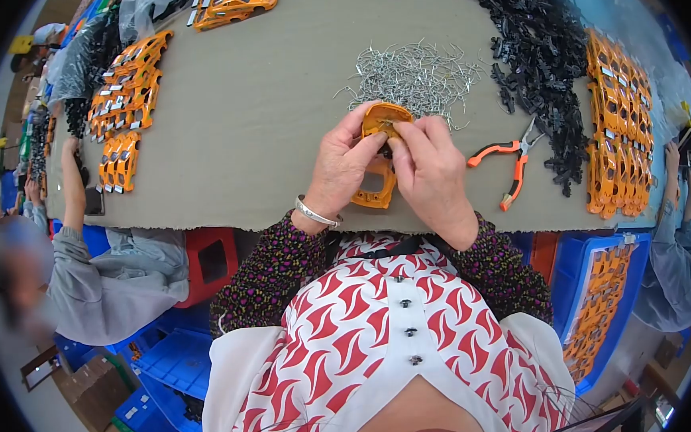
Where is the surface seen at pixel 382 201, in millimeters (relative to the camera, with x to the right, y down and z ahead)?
(47, -18, 314)

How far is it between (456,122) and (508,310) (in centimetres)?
26.8

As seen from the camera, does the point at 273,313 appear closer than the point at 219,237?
Yes

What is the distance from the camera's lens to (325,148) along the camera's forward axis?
252 mm

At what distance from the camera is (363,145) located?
0.835 feet

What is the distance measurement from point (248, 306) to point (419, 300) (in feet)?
0.66

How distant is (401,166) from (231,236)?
87.6 cm

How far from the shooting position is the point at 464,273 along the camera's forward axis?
0.921 feet

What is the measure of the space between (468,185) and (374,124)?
166 millimetres

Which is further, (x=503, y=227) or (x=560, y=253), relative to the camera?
(x=560, y=253)

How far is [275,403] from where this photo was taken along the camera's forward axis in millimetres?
149

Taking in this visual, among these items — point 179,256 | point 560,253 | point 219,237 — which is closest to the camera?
point 560,253

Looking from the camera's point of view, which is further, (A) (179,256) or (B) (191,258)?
(B) (191,258)

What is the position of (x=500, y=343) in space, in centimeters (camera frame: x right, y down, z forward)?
(15.3, 12.6, 18.4)

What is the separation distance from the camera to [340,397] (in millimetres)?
153

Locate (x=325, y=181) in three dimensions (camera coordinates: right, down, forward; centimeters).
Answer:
(-2.1, -3.6, 25.1)

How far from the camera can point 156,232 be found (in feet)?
1.92

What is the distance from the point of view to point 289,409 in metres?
0.15

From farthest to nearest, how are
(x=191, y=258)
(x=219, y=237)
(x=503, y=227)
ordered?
(x=219, y=237) > (x=191, y=258) > (x=503, y=227)

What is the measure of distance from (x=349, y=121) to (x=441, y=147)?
0.10 metres

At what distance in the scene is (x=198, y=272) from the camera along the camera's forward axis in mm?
748

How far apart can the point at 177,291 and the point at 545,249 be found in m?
0.98

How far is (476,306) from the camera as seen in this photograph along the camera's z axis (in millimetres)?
234
